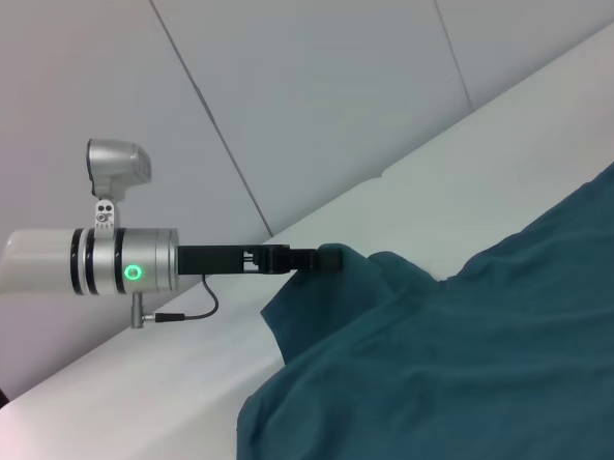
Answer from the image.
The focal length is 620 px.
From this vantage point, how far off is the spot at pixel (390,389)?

47.1 cm

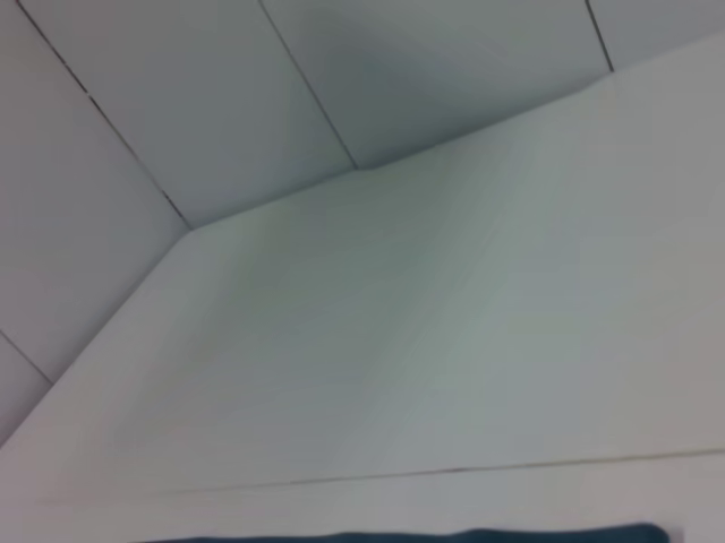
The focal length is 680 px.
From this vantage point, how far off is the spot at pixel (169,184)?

123.9 cm

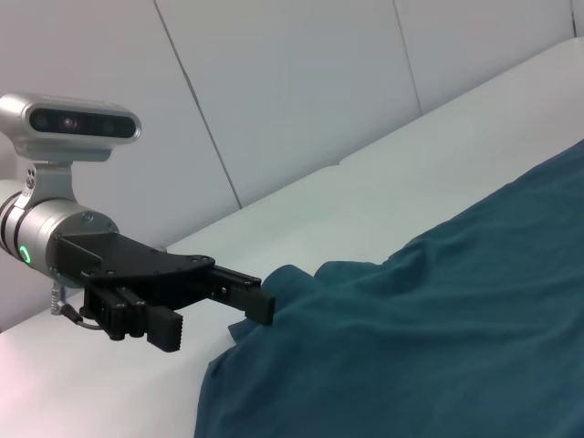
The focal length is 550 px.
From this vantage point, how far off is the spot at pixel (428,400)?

40.7 cm

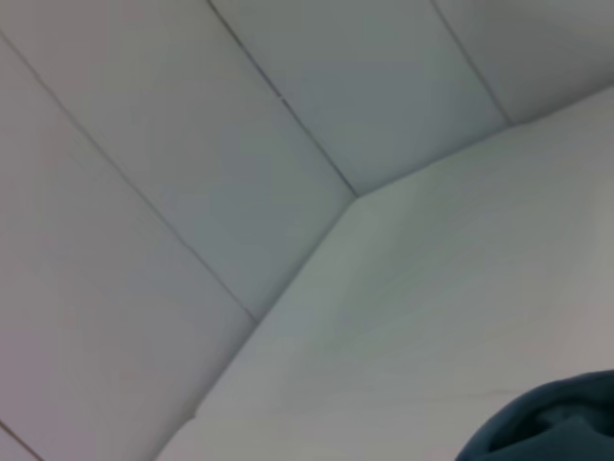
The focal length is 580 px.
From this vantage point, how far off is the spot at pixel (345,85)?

112.3 cm

